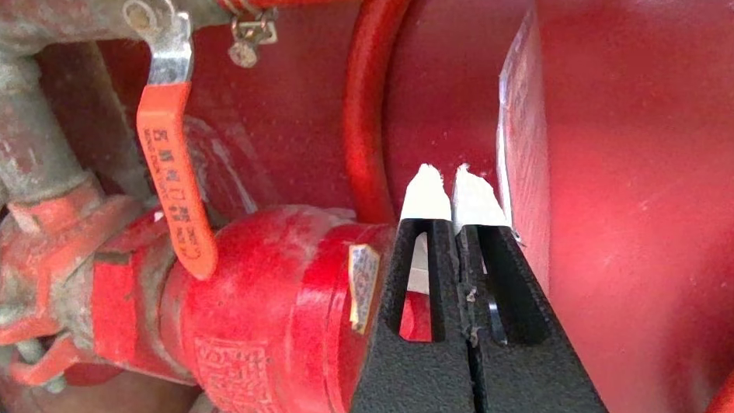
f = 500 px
Guess how far the surface at (264,204) is from the lens. In inches, please. Reply in plain English.
About 13.1in from the camera.
Estimate the camera's range to the surface at (217,154). In inches, please. Reply in plain English.
Its depth is about 12.9in.
For the surface at (280,317) and the surface at (658,357), whose distance to the camera is larger? Reply in plain English.
The surface at (658,357) sits farther back.
How far off is the surface at (732,345) from the surface at (264,204) (inches)? Reply in plain English.
I get 11.2in.
From the camera, how far is the surface at (314,123) (inches)? Reply in plain English.
I'd say 11.4in.
How far from the camera would you say the surface at (732,345) is (inches)? Reply in plain English.
The depth is 9.8in.
